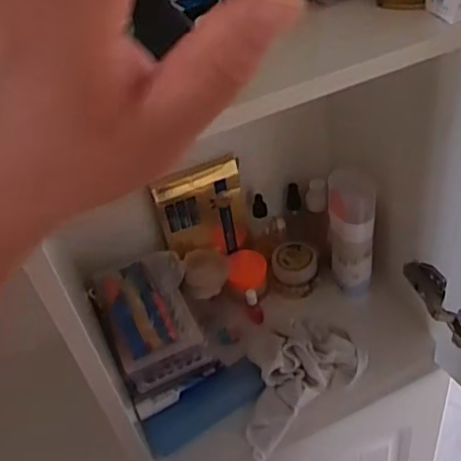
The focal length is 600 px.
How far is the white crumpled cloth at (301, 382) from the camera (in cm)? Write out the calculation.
Edges: (262, 330), (262, 460)
Physical size ~ 16.1 cm
Apparent size = 460 - 330 = 130 px
Depth = focal length * physical size / apparent size = 600 * 16.1 / 130 = 74.3 cm
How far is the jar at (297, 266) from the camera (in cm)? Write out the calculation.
Edges: (294, 241), (294, 297)
Physical size ~ 8.0 cm
Apparent size = 297 - 241 = 56 px
Depth = focal length * physical size / apparent size = 600 * 8.0 / 56 = 85.7 cm
